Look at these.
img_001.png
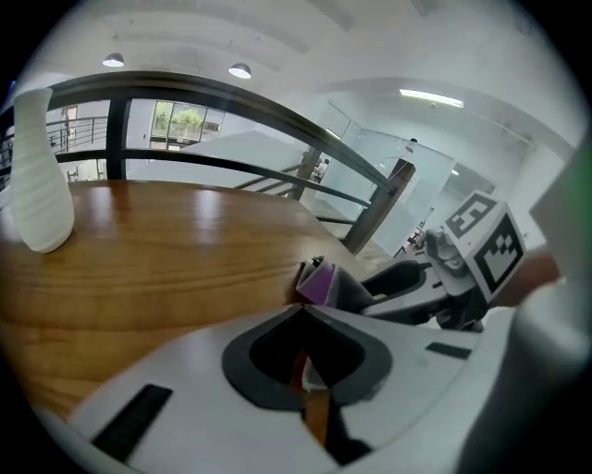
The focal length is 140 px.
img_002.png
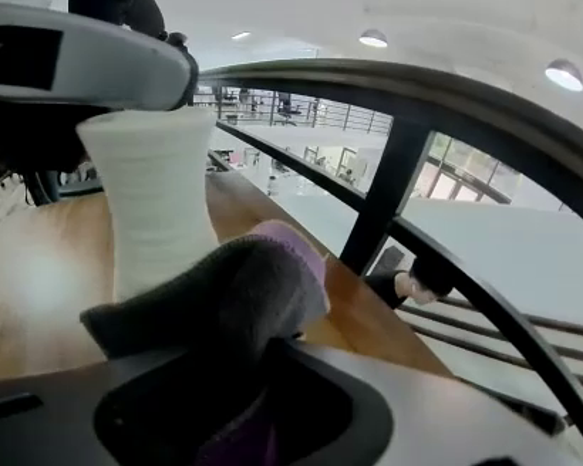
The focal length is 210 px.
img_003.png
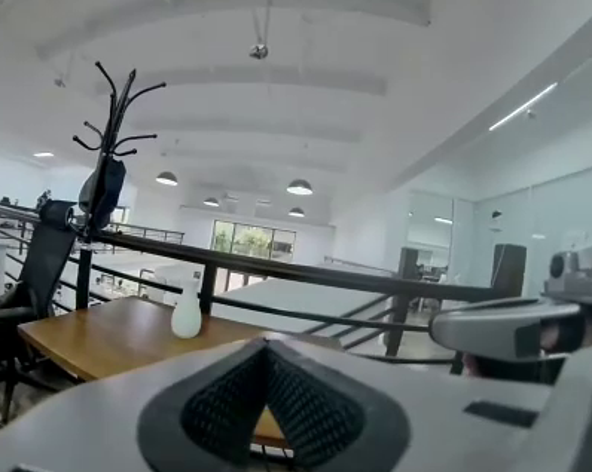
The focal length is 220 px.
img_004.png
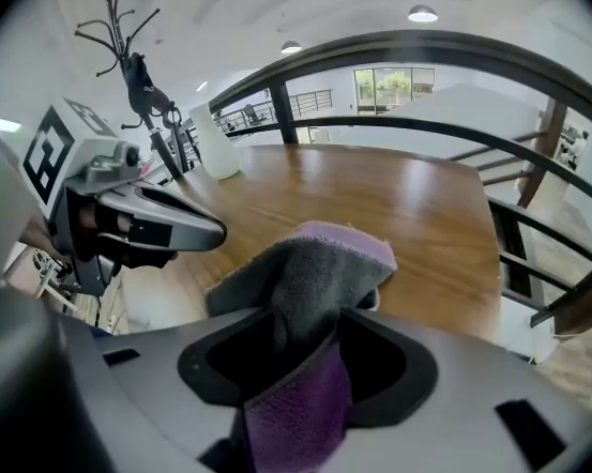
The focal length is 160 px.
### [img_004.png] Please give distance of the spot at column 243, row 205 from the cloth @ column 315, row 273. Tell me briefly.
My estimate is 0.237 m.

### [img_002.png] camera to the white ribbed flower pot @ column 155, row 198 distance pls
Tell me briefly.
Maybe 0.071 m.

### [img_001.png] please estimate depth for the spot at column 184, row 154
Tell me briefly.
About 0.325 m.

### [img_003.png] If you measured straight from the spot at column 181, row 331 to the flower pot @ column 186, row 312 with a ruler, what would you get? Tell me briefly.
That's roughly 0.069 m.

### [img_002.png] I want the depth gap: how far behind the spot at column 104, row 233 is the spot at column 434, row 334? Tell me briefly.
1.308 m behind.

